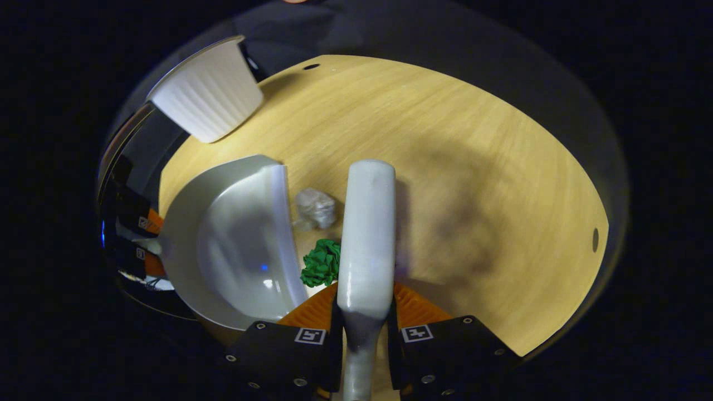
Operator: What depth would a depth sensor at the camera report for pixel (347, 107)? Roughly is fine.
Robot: 230 millimetres.
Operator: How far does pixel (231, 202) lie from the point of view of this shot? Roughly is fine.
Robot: Close to 199 millimetres.
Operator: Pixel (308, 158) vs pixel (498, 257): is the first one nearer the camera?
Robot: no
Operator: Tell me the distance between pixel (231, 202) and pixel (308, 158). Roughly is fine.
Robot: 128 millimetres
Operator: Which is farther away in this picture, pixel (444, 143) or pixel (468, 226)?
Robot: It's pixel (444, 143).
